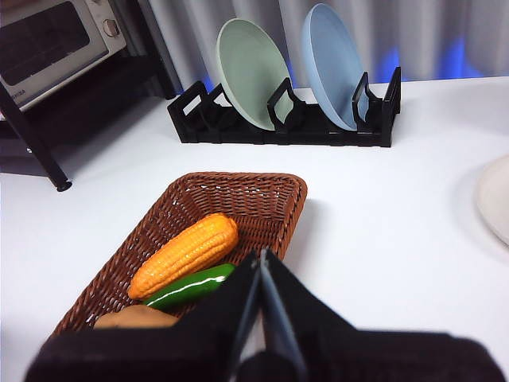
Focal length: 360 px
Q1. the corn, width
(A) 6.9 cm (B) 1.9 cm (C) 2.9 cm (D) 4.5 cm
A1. (D) 4.5 cm

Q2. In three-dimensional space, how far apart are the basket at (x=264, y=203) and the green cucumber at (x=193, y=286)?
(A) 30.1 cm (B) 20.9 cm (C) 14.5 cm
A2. (C) 14.5 cm

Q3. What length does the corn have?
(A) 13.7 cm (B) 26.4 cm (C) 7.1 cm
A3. (A) 13.7 cm

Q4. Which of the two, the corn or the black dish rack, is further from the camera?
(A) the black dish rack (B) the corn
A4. (A) the black dish rack

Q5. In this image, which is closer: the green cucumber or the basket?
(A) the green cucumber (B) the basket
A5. (A) the green cucumber

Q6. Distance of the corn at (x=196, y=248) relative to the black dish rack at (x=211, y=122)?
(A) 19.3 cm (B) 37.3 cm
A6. (B) 37.3 cm

